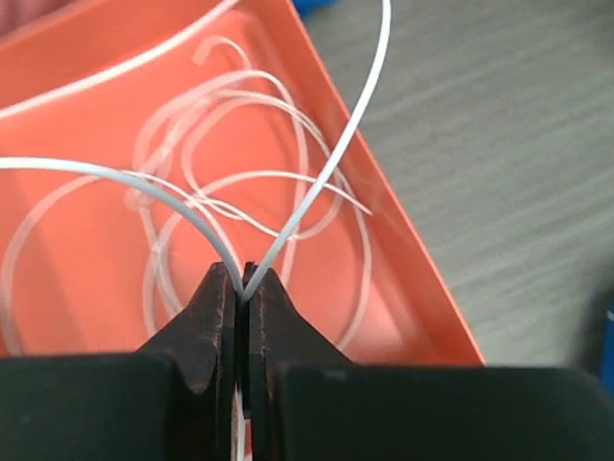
(1) What depth does the camera see the surface at column 171, row 216 at in centimetres? A rough figure will do. Digits only.
Solution: 26
(2) Is distance camera to the surface at column 143, row 327 smaller than 51 centimetres? True or false?
Solution: true
(3) Compare the depth of the surface at column 51, row 67 and the surface at column 356, row 66. Which is farther?
Solution: surface at column 356, row 66
(4) Less than 10 centimetres between the lens and the surface at column 7, row 301? True or false?
Solution: false
(5) What distance is the surface at column 240, row 81 from the camera at in centimetres? A rough figure will do. Digits only.
Solution: 26
